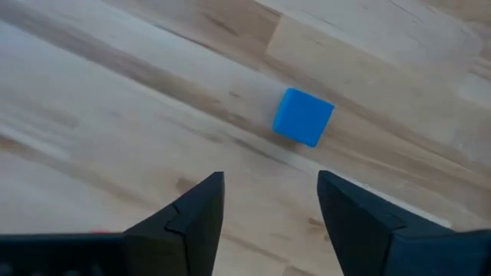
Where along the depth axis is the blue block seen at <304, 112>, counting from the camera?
16.2 centimeters.
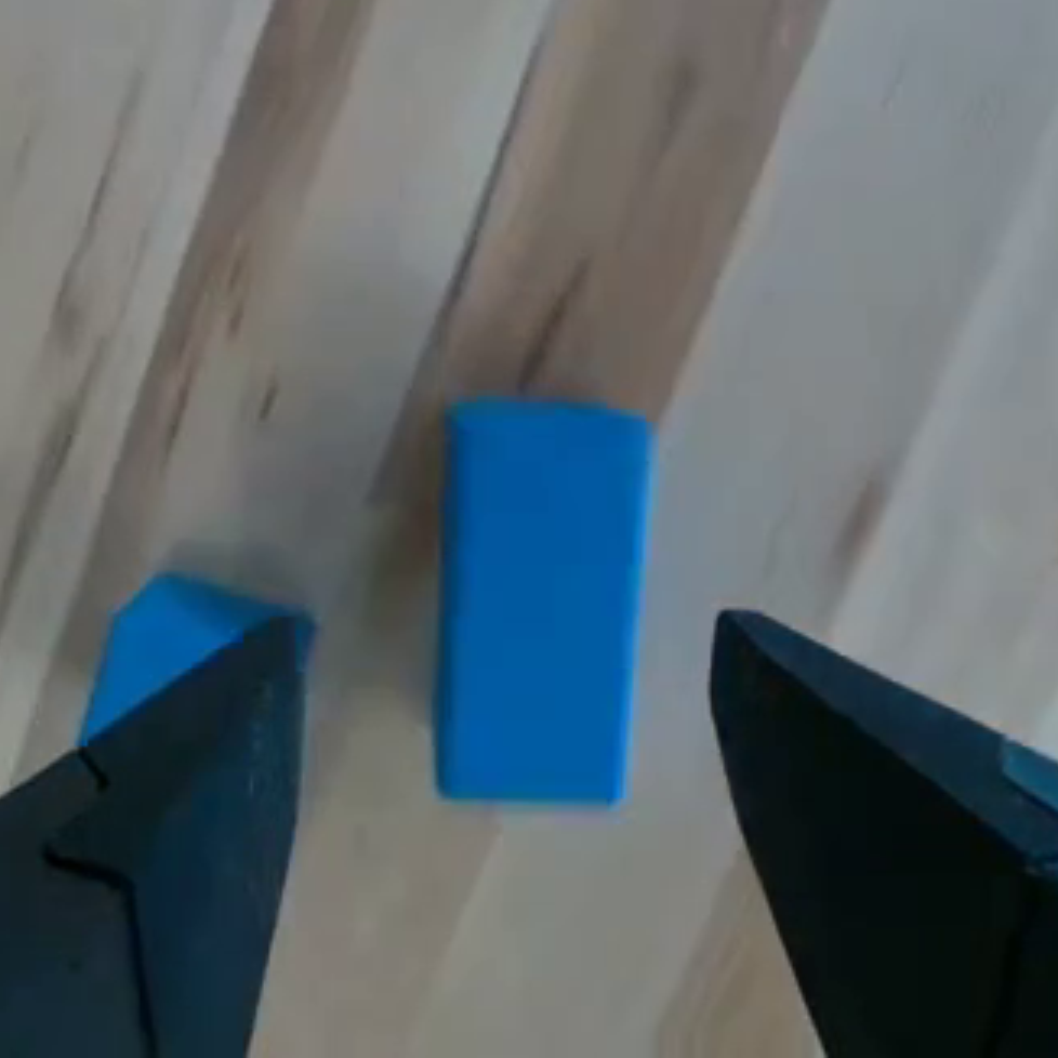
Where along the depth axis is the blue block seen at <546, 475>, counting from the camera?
15.9 centimeters.
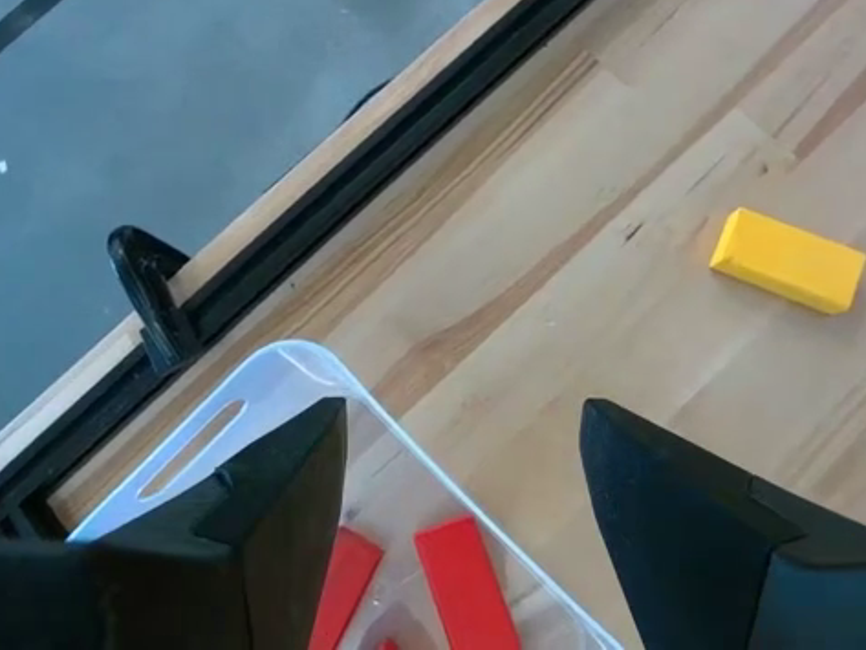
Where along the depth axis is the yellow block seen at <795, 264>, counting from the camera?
27.6 centimeters.
